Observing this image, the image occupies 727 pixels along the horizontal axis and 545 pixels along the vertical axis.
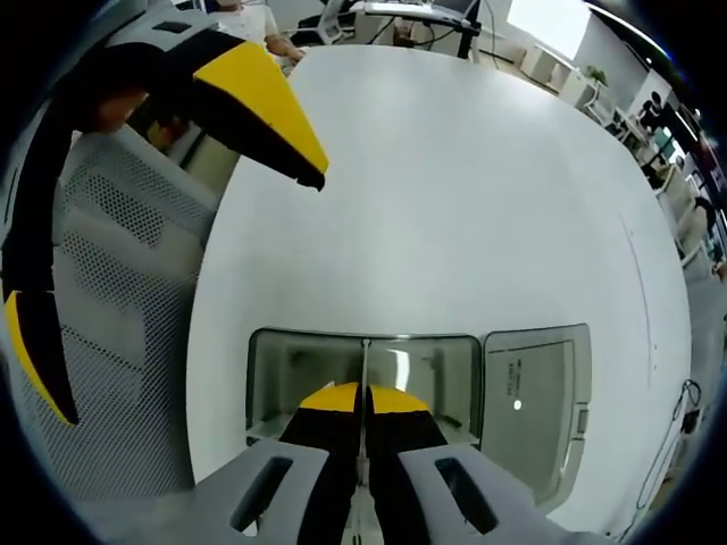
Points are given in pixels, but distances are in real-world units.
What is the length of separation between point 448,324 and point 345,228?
10.4cm

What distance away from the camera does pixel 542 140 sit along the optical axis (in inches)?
9.95

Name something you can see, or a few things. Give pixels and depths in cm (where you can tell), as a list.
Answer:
- lid [531, 391]: 11.6 cm
- clear divider [365, 360]

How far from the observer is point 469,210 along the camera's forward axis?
0.192m

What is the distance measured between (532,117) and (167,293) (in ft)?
1.881

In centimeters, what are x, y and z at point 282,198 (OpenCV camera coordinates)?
(-7.1, -6.9, 19.2)

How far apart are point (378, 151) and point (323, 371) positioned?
0.202m

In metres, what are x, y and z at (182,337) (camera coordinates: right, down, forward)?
(-0.161, 0.053, 0.164)

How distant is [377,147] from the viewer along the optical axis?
21.6 centimetres

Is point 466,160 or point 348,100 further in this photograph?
point 348,100

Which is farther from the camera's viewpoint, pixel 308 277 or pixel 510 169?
pixel 510 169

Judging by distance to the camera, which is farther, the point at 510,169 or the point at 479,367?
the point at 510,169

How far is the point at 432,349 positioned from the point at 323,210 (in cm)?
13.4

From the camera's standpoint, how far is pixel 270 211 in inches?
7.38

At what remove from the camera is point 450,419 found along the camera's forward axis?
12.4 cm

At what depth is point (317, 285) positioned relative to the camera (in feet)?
0.545

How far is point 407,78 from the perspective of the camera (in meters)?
0.286

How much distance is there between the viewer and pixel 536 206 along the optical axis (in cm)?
20.1
